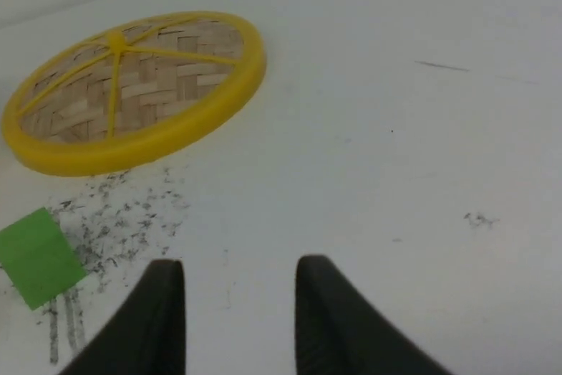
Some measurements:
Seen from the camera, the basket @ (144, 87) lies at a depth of 477 millimetres.
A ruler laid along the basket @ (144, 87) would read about 209 millimetres.
